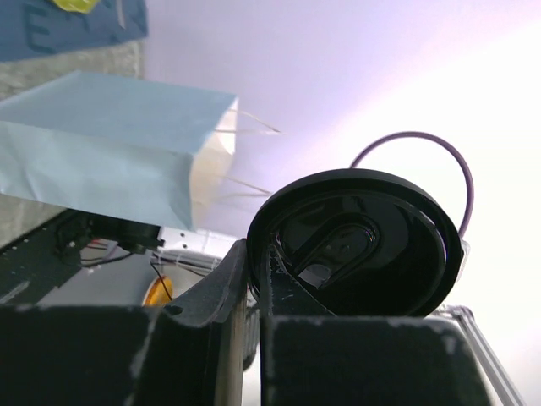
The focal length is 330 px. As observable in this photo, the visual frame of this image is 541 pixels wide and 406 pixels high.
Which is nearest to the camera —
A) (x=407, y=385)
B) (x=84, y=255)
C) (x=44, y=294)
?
(x=407, y=385)

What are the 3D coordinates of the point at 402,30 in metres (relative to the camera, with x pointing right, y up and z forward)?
(0.286, 0.374, 0.703)

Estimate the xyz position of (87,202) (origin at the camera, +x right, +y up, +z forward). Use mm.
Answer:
(-237, 3, 428)

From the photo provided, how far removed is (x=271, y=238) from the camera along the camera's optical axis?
0.489ft

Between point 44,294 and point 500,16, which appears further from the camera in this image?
point 500,16

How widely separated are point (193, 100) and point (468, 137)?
0.653m

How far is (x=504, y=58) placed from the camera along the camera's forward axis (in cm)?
70.3

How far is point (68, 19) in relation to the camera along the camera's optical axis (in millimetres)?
494

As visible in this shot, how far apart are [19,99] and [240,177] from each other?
0.528 m

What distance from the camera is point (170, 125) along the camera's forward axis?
408 millimetres

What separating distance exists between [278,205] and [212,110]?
1.144 feet

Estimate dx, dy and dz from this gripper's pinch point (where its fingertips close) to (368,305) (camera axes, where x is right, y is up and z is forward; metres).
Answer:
(0.055, -0.032, 0.014)

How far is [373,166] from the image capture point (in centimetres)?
83.6

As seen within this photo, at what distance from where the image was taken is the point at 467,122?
2.500 ft

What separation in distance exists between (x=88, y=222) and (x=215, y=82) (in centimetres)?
42.9

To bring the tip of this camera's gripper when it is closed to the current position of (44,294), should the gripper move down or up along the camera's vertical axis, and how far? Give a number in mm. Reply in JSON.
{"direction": "down", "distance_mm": 130}

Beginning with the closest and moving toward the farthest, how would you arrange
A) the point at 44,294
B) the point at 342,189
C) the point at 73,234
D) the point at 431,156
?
1. the point at 342,189
2. the point at 44,294
3. the point at 73,234
4. the point at 431,156

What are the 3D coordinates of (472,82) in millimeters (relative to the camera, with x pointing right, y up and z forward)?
(452, 273, 728)

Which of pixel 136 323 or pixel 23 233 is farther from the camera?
pixel 23 233

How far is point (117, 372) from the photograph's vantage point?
0.111ft

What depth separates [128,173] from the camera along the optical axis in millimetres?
389

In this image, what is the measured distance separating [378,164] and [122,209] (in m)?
0.626

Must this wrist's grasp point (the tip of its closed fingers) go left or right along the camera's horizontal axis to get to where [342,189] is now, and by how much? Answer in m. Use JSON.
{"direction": "right", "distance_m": 0.036}

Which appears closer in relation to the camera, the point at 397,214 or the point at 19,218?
the point at 397,214

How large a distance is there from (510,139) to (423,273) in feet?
2.662

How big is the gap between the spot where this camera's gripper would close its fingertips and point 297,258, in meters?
0.025

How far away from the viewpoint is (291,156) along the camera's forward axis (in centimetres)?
84.8
